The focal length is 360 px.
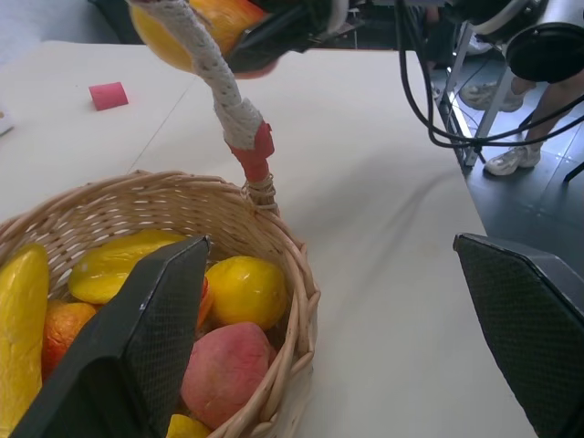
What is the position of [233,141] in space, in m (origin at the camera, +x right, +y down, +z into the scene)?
(-0.028, -0.039, 0.178)

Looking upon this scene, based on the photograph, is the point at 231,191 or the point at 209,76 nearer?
the point at 209,76

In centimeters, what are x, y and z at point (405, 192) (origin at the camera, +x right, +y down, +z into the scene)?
(12.5, -3.0, 39.2)

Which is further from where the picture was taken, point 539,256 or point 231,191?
point 231,191

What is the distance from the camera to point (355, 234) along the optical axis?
0.344m

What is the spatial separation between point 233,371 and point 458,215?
0.917 feet

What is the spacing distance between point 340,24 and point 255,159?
0.372 ft

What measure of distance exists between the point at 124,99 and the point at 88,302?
0.422 m

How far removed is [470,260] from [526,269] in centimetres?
2.4

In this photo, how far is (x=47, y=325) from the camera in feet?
0.755

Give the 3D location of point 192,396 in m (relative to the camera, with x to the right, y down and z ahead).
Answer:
(-0.051, 0.092, 0.187)

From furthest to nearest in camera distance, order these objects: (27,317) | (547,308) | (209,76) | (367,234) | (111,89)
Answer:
(111,89), (367,234), (27,317), (209,76), (547,308)

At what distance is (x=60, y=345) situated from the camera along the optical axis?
0.223 m

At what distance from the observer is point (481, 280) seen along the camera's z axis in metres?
0.089

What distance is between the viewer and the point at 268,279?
0.742 feet

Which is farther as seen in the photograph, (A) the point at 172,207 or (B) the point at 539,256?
(A) the point at 172,207

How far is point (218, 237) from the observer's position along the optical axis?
277 millimetres

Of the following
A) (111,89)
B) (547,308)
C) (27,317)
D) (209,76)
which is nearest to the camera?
(547,308)

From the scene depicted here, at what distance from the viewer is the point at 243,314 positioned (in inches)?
8.61

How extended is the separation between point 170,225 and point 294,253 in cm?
12.5

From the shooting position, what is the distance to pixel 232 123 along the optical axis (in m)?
0.169

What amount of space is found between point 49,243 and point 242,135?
171mm

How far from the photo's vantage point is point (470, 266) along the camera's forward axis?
95mm
